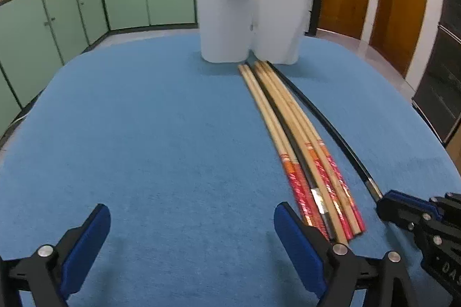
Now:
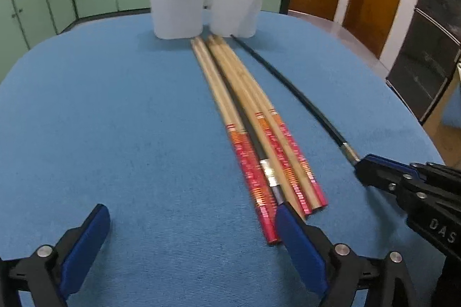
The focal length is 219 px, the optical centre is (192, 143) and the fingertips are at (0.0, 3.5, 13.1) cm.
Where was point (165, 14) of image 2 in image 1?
[213, 38]
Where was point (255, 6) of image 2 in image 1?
[298, 33]
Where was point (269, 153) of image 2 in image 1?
[319, 182]
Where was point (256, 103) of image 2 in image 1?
[305, 133]
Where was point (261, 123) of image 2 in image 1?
[310, 153]
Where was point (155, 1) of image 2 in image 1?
[203, 24]
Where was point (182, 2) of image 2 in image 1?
[230, 27]
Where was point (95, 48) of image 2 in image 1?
[141, 65]
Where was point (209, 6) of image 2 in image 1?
[255, 31]
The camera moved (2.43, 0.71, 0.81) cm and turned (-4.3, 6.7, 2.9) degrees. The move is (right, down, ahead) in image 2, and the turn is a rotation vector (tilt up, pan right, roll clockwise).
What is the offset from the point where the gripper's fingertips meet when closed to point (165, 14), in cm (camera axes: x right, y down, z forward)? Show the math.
In image 1: (213, 38)
Lens distortion: too large to triangulate
Depth by eye: about 23.0 cm
Right of the camera: about -3.3 cm
Down from the camera: about -15.7 cm
From the fingertips = (right, down, depth) - fingertips = (-3.3, -15.7, 23.0) - (0.0, 3.5, 13.1) = (-3.3, -19.2, 9.9) cm
Between the fingers? no
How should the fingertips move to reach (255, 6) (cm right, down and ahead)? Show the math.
In image 1: (298, 33)
Lens distortion: too large to triangulate
Depth by eye: about 23.0 cm
Right of the camera: about 8.0 cm
Down from the camera: about -17.6 cm
From the fingertips = (right, down, depth) - fingertips = (8.0, -17.6, 23.0) - (0.0, 3.5, 13.1) = (8.0, -21.1, 9.9) cm
Between the fingers? no
